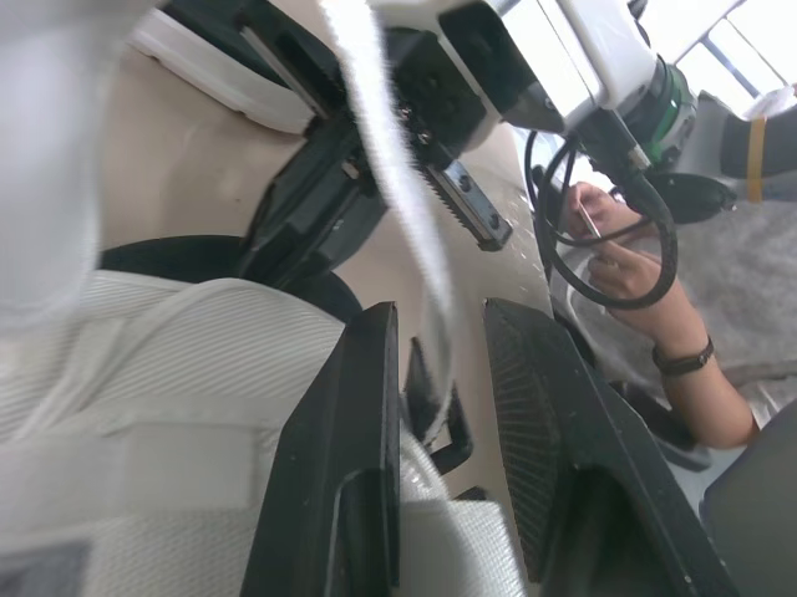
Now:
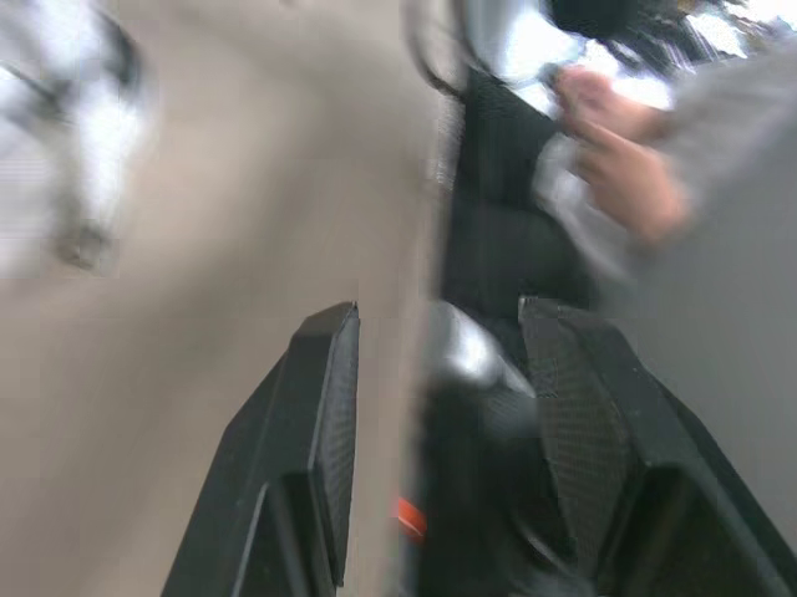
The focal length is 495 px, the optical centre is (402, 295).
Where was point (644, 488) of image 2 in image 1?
on the gripper
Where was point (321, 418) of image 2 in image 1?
on the gripper
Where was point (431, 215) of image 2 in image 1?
hidden
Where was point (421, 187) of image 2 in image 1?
hidden
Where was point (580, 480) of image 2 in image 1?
on the gripper
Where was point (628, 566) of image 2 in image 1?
on the gripper
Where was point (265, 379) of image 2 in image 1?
on the gripper
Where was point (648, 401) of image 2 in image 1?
on the gripper
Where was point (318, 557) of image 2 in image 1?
on the gripper
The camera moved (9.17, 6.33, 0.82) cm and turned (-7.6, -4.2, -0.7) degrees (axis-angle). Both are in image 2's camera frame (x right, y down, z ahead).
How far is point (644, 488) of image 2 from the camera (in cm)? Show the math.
Same point in image 1: it moves with the camera, so can't triangulate
Depth by eye ≈ 5.9 cm
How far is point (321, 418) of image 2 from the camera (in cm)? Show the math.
Same point in image 1: it moves with the camera, so can't triangulate
Depth by eye ≈ 6.5 cm
